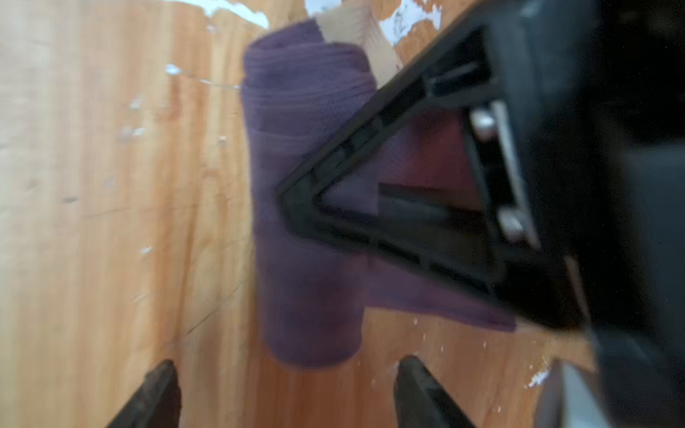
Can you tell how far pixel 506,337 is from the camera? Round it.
0.23 meters
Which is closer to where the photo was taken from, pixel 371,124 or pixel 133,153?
Pixel 371,124
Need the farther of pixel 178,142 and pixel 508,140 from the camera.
Pixel 178,142
